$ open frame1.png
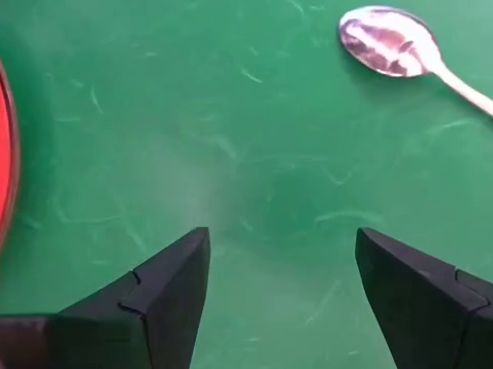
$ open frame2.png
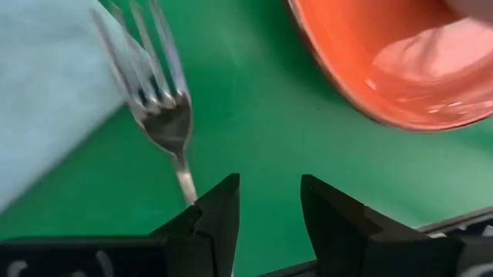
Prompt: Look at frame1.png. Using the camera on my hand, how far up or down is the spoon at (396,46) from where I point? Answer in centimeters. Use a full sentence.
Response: The gripper's vertical error to the spoon at (396,46), expressed in its own frame, is 6.3 centimetres up.

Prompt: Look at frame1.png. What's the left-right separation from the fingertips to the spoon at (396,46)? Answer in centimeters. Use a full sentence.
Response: Taken left-right from the claw, the spoon at (396,46) is located 7.1 centimetres to the right.

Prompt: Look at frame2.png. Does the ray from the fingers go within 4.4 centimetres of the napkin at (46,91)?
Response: No.

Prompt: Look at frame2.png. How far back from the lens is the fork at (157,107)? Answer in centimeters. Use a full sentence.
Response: Measured from the camera, the fork at (157,107) is 12.3 centimetres away.

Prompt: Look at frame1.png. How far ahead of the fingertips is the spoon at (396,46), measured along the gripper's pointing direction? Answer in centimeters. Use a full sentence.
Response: The remaining forward travel before the fingers are even with the spoon at (396,46) is 12.2 centimetres.

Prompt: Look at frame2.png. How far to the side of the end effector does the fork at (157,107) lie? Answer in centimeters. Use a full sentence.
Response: Taken left-right from the claw, the fork at (157,107) is located 5.5 centimetres to the left.

